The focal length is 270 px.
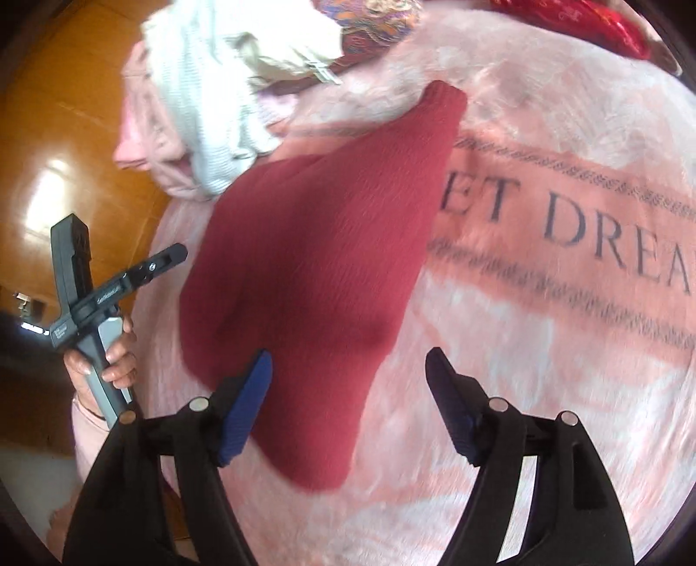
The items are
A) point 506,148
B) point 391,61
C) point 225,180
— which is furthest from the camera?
point 225,180

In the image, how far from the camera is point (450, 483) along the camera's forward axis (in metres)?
0.14

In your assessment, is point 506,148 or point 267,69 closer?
point 506,148

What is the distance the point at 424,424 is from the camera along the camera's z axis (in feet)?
0.53

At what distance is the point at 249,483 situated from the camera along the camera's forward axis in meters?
0.23

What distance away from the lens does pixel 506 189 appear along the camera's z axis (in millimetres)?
164

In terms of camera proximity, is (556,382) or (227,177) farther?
(227,177)

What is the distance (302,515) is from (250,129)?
518mm

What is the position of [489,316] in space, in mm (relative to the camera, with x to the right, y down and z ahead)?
(88, 19, 154)

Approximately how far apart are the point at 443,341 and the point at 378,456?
99 mm

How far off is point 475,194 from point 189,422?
0.21 meters

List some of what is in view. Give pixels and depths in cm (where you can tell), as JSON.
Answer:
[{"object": "folded dark-red fleece garment", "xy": [313, 261]}, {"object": "wooden panel", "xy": [57, 152]}, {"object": "pink plush blanket", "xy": [543, 370], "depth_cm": 12.8}]

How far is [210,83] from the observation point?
25.1cm

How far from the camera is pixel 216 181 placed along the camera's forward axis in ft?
1.22

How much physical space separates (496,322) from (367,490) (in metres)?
0.16

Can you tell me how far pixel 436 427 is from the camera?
15.6 cm

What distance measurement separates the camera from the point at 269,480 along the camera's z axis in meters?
0.22

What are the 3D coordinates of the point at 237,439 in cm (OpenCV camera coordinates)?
(-3.7, 5.0, 7.3)
